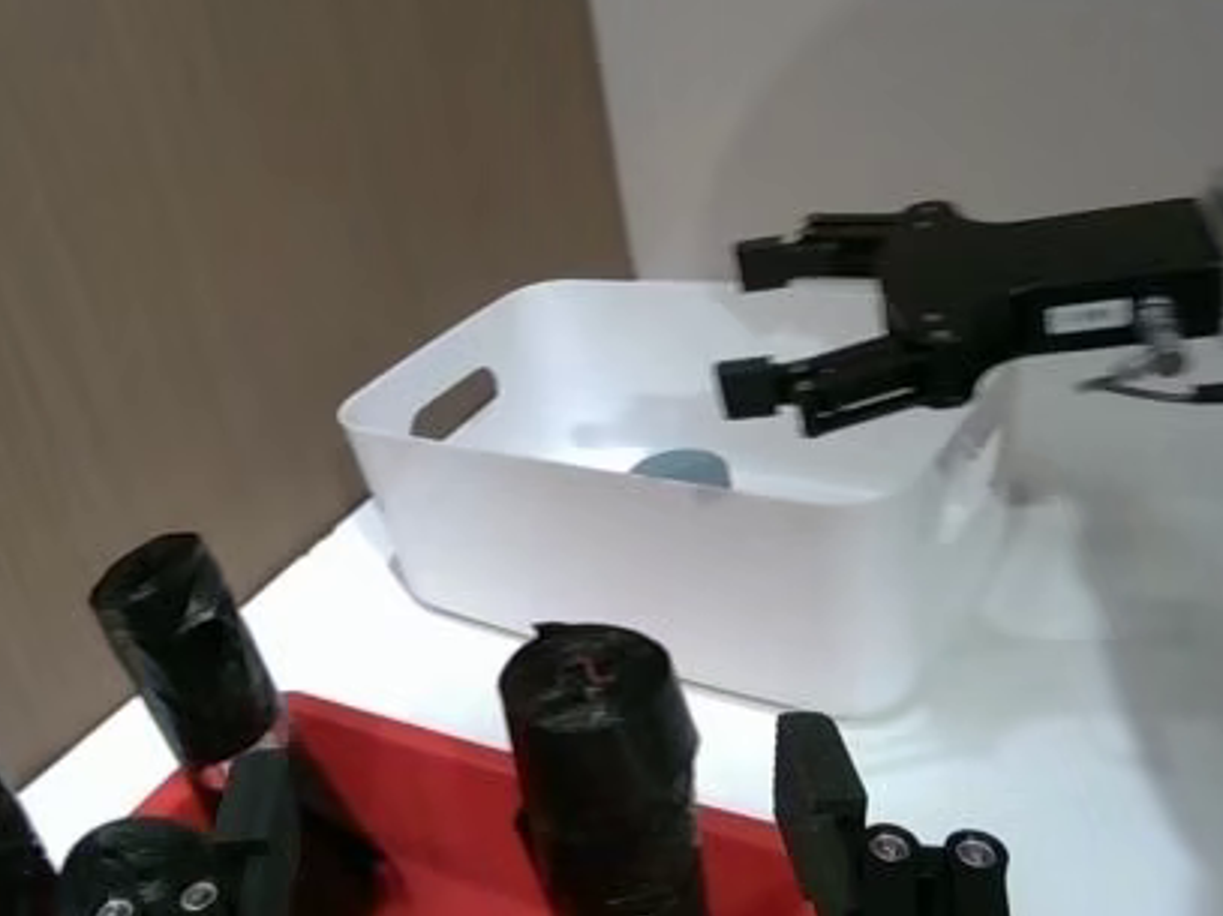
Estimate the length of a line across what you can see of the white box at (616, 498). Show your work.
Real size ≈ 29.9 cm
Edge pixels: (374, 498), (1002, 498)
Apparent size = 1002 - 374 = 628 px
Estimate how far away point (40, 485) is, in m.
0.563
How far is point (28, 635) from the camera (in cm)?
56.2
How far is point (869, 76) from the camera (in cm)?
83.7
